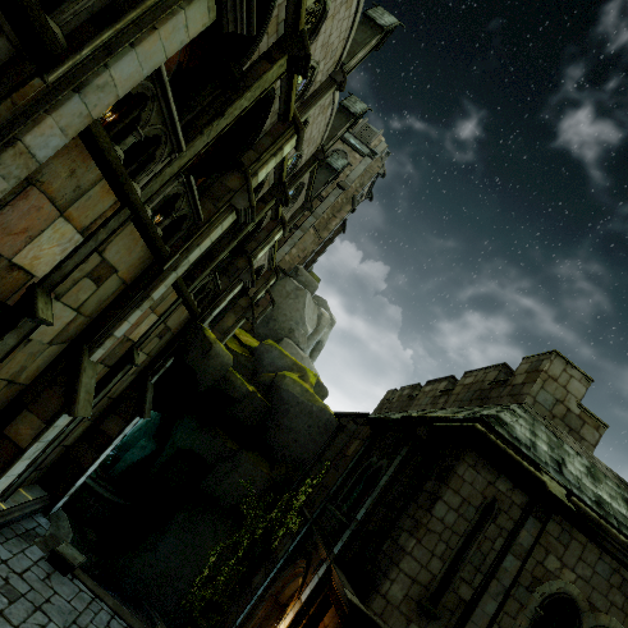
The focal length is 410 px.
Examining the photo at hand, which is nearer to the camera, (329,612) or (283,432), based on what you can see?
(329,612)

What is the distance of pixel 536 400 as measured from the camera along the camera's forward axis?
10735 millimetres

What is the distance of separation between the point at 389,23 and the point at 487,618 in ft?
81.3

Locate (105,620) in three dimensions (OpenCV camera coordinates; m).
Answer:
(-6.02, 8.86, 11.35)

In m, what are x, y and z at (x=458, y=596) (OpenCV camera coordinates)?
(2.87, 5.63, 7.93)

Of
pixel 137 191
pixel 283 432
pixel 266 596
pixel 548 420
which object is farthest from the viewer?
pixel 283 432

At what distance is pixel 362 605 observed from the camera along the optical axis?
7737 mm

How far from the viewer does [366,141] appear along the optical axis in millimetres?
38991

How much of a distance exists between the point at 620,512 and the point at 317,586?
7240 mm

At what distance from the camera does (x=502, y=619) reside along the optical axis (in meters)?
7.82

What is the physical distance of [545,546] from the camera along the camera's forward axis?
829 centimetres

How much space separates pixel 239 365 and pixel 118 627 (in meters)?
13.5

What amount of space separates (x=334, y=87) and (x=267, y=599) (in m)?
21.5

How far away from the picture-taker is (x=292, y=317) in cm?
3131

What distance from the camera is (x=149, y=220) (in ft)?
28.8

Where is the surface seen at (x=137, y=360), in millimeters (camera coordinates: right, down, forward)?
(-5764, 1524, 13223)

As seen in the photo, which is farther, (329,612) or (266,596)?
(266,596)

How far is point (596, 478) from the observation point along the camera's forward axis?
9.79 metres

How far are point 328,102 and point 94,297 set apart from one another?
18.1 meters

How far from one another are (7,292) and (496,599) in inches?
422

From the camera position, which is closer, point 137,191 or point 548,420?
point 137,191

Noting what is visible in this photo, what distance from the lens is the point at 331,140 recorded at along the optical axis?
26.3 metres

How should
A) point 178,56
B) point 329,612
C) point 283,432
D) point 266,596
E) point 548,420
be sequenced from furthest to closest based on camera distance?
1. point 283,432
2. point 266,596
3. point 178,56
4. point 548,420
5. point 329,612
